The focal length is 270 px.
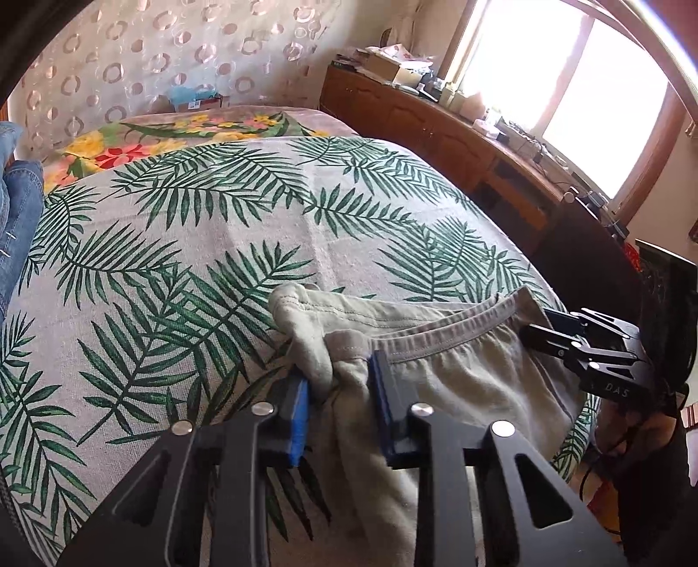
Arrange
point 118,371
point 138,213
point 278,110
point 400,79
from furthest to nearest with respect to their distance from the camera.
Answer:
point 400,79 > point 278,110 > point 138,213 > point 118,371

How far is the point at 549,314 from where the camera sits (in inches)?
7.28

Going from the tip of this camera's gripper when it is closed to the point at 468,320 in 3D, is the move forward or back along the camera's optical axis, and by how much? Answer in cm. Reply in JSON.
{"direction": "forward", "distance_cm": 3.4}

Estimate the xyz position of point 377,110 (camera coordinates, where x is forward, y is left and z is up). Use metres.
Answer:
(1.366, -0.215, 1.119)

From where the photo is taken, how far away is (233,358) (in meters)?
0.120

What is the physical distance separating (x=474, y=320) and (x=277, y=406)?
141 mm

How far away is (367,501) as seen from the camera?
8.2 cm

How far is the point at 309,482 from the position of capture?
9.5 centimetres

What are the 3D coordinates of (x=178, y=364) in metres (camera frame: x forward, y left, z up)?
(0.109, 0.079, -0.034)

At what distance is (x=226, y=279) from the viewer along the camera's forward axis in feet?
0.475

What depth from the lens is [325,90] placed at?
162.4cm

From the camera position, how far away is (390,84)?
121.9 centimetres

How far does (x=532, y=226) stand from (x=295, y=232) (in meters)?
1.169

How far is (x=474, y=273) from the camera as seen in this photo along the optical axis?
0.711 ft

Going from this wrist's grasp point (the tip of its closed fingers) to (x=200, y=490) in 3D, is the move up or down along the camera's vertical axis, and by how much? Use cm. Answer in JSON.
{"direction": "down", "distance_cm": 1.9}

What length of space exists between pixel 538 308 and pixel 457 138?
4.066ft

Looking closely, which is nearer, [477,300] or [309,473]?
[309,473]

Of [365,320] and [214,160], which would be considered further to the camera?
[214,160]

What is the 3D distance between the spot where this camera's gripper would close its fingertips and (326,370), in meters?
0.025

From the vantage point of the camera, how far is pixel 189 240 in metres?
0.153

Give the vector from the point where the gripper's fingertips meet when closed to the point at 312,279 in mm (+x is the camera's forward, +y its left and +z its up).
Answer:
(31, 18, 43)

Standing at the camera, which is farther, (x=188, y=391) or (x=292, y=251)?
(x=292, y=251)

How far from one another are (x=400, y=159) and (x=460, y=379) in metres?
0.298

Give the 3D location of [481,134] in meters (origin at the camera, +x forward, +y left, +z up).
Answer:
(1.006, -0.669, 0.768)

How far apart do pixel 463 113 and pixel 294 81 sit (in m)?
1.169

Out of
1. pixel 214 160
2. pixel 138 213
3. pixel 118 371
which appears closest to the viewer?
pixel 118 371

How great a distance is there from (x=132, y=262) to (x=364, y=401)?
6.14 inches
